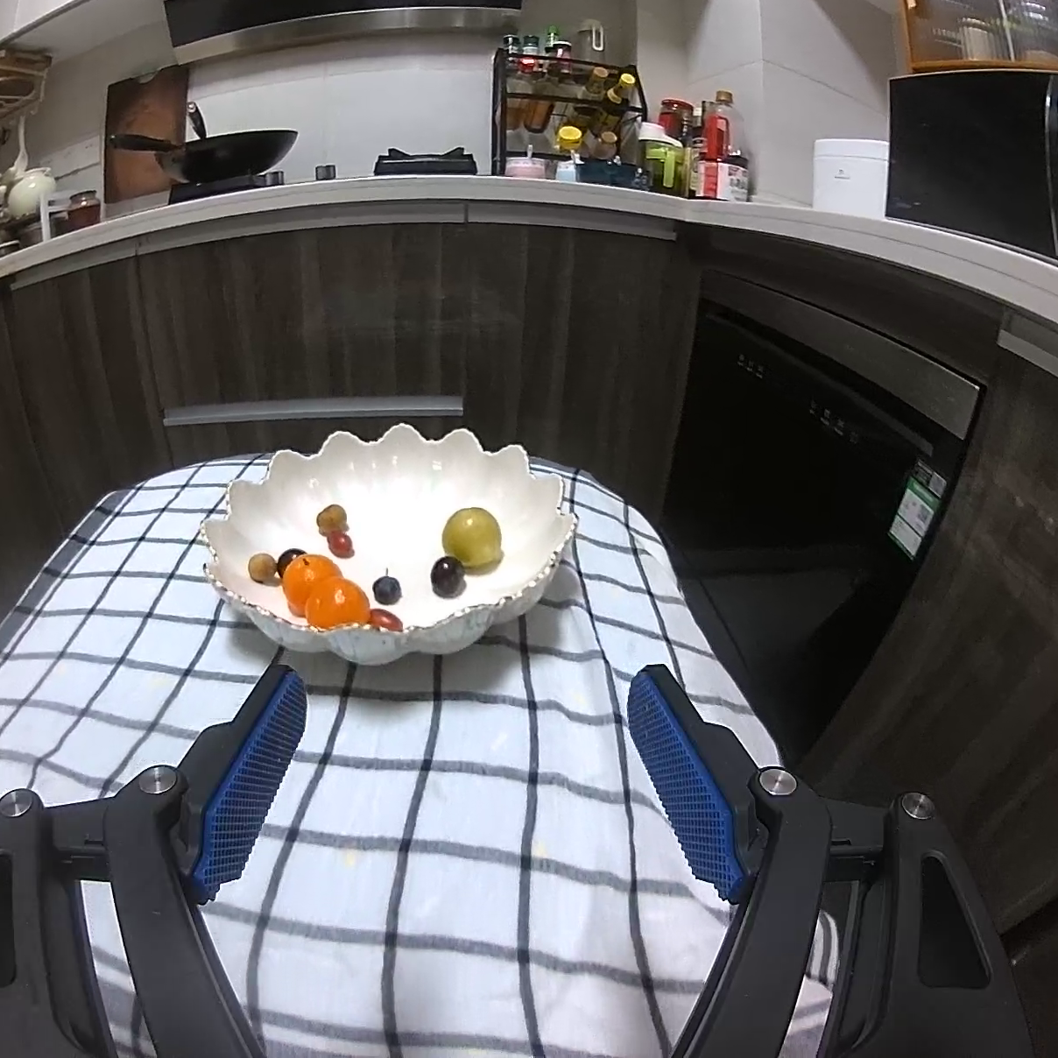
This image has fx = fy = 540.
### Imagine looking back at the camera from the far side of the scene. Would the black wok be on your left or right compared to the green fruit @ x=470, y=533?
1: right
2: left
1

### Which of the black wok or the green fruit @ x=470, y=533 could the wrist camera touch with a longer straight move?
1: the green fruit
2: the black wok
2

### If you cut the picture in two and binned the half without the black wok, which half, left or right, did you bin?
1: right
2: left
1

### If a flash went off at the camera, which object would its light reach first, the black wok or the green fruit @ x=470, y=533?
1: the green fruit
2: the black wok
1

